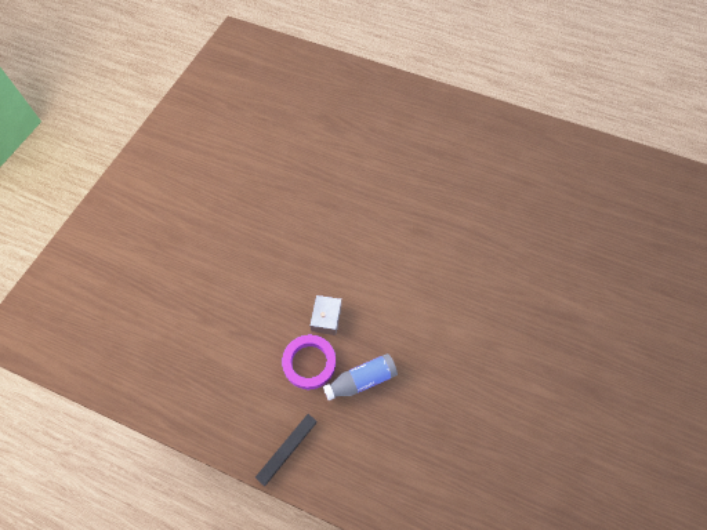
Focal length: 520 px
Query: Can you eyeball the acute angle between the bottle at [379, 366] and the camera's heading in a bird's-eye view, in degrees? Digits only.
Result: 65
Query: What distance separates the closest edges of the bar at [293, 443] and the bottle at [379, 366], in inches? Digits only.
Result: 1.8
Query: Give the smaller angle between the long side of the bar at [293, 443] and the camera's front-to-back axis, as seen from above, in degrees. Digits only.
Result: 38
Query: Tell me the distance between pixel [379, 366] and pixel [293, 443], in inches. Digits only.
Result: 8.9
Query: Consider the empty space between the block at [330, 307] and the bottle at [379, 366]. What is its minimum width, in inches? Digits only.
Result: 3.5
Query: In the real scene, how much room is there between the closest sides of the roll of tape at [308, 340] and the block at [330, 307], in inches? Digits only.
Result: 0.6
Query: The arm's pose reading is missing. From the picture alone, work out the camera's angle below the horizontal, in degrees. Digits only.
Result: 63
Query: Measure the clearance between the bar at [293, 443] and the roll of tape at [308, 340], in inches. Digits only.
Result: 2.1
